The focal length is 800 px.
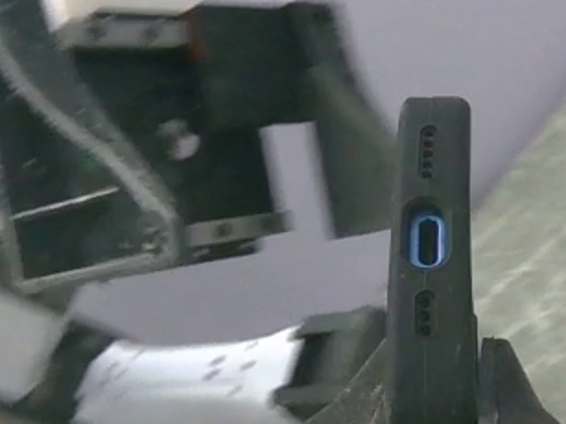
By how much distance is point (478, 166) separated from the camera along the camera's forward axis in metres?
0.78

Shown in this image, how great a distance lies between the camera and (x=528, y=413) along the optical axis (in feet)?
0.32

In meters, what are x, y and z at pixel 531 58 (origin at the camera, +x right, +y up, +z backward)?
(0.238, 0.149, -0.746)

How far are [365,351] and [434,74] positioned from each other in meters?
0.35

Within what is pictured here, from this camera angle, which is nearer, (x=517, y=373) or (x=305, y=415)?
(x=517, y=373)

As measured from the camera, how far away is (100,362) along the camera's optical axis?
602 millimetres

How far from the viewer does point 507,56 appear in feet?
2.44

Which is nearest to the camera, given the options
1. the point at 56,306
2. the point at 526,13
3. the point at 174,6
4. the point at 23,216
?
the point at 23,216

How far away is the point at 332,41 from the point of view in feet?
1.12

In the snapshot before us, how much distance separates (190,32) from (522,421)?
0.26 meters

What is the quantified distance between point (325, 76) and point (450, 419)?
0.24 metres

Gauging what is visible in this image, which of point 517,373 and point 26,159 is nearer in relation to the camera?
point 517,373

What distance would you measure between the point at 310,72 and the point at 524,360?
1.069ft

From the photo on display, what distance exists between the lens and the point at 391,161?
294 millimetres

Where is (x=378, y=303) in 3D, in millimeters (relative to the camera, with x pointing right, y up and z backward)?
(102, -96, -842)

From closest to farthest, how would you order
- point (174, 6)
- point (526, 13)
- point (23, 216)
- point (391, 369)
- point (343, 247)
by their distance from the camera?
point (391, 369) → point (23, 216) → point (174, 6) → point (526, 13) → point (343, 247)

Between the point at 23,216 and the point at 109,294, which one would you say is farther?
the point at 109,294

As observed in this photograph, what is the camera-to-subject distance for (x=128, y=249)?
0.829 ft

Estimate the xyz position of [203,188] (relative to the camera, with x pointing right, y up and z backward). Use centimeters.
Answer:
(-2.9, 0.9, -33.5)

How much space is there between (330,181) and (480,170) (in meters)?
0.49

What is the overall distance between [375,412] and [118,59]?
0.826ft

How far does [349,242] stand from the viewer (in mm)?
817

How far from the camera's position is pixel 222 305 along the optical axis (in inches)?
32.98
